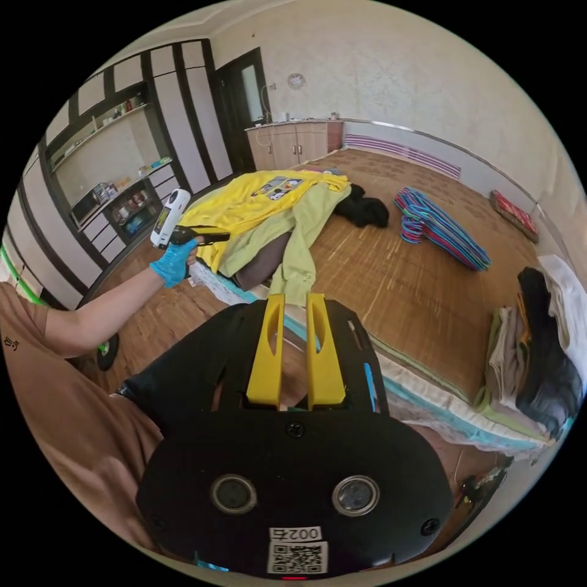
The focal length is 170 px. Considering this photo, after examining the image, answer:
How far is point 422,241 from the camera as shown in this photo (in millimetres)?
509

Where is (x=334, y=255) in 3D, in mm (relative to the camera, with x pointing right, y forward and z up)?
(113, 483, 120)

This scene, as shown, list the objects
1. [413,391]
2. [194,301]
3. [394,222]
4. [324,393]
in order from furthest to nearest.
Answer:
[194,301] → [394,222] → [413,391] → [324,393]

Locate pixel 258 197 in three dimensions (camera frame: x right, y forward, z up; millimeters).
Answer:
(-161, 654, 427)

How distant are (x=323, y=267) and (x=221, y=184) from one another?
3.22 metres

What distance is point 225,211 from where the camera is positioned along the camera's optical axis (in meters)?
0.57

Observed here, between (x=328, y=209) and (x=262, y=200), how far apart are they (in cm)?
28.6

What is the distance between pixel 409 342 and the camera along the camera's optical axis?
0.32m

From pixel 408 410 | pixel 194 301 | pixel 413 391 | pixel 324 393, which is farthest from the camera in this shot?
pixel 194 301

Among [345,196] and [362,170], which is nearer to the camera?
[345,196]

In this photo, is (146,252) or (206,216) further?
(146,252)

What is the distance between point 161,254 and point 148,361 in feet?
4.27

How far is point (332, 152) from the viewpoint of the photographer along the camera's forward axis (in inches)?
54.03

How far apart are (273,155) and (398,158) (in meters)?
1.50

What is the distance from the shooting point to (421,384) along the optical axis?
0.27 metres

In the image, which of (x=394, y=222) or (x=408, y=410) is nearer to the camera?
(x=408, y=410)

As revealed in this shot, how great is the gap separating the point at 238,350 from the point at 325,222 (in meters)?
0.60

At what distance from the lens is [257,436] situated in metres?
0.04

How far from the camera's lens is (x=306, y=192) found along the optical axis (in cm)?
56.5

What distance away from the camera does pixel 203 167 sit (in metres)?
2.19

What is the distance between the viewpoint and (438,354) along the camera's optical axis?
0.30 meters

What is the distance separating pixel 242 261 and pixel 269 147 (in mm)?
2193

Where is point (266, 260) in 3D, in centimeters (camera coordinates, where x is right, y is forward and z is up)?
(-7.8, 45.4, 9.9)
